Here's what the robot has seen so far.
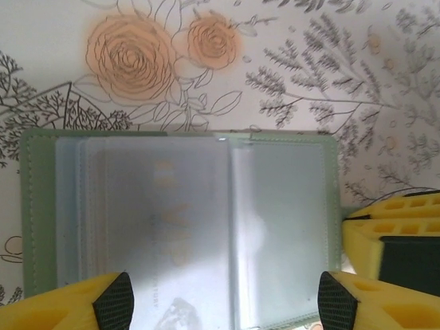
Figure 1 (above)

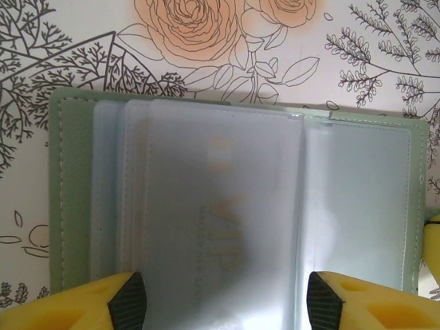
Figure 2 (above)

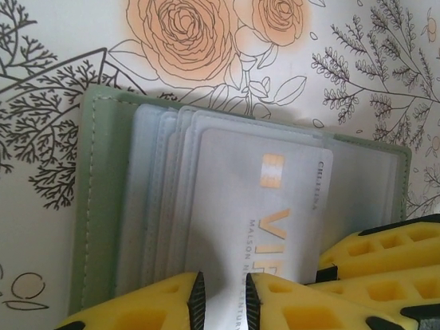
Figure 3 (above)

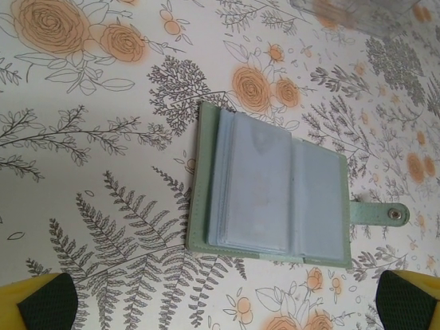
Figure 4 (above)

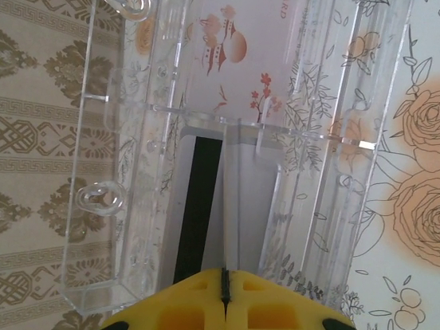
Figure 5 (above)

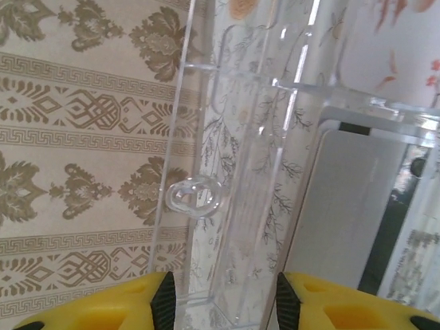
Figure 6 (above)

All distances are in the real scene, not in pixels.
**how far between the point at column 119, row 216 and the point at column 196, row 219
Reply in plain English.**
My estimate is 73mm.

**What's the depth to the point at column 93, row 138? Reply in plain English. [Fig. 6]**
Close to 270mm.

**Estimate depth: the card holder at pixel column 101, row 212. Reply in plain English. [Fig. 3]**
Maybe 88mm.

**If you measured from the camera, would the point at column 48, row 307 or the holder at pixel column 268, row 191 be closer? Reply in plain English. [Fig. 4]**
Going with the point at column 48, row 307.

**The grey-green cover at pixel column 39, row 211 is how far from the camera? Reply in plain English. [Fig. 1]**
About 121mm.

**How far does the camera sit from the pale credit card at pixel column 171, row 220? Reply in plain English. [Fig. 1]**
Looks like 144mm.

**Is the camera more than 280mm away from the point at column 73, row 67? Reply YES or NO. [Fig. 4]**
NO.

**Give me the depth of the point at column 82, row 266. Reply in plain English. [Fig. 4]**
157mm from the camera.

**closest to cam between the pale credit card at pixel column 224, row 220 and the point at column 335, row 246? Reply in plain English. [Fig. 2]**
I'd say the pale credit card at pixel column 224, row 220.

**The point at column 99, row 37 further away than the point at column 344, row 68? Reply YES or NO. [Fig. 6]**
YES.

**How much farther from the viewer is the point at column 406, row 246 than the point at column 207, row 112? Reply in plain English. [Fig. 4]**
My estimate is 109mm.

